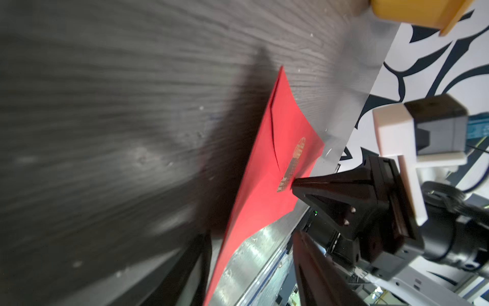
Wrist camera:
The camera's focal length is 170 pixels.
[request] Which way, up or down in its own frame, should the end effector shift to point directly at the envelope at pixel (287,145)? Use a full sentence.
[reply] In the gripper's frame, pointing straight at the envelope at pixel (287,145) requires the gripper to move up.
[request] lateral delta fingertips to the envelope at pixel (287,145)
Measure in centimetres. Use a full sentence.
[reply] To be in line with the envelope at pixel (287,145), the fingertips should slide 3.2 centimetres to the right.
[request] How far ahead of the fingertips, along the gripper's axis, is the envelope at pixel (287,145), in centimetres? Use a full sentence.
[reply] Depth-wise, along the approach, the envelope at pixel (287,145) lies in front of the fingers by 5.9 centimetres.
